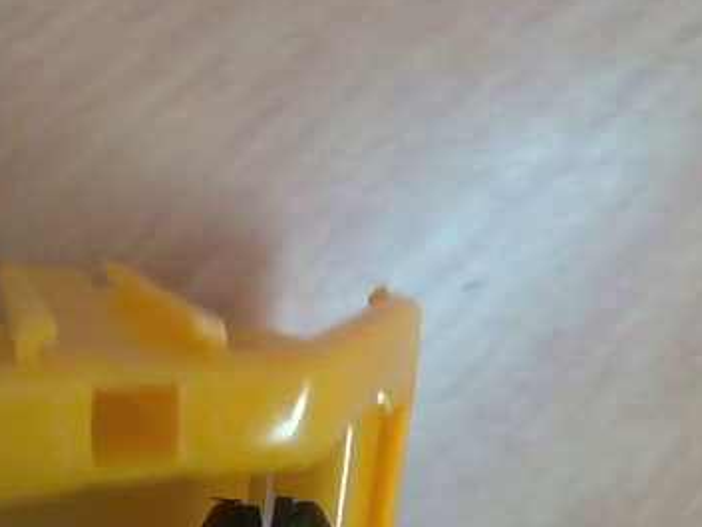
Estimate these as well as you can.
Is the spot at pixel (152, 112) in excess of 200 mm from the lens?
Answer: No.
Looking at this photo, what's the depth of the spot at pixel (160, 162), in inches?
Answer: 5.3 in.
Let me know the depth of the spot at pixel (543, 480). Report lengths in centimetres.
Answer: 18.8 cm.
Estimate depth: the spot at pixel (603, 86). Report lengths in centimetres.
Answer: 17.9 cm.
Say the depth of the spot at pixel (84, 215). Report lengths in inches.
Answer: 5.1 in.
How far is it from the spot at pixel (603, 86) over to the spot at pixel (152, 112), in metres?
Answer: 0.102 m.
